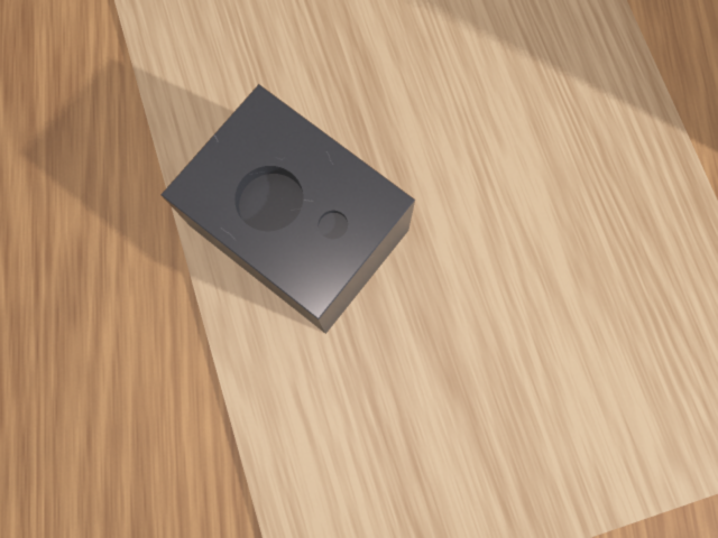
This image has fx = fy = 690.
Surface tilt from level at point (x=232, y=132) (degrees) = 0
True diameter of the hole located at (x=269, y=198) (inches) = 1
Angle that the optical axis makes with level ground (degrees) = 78
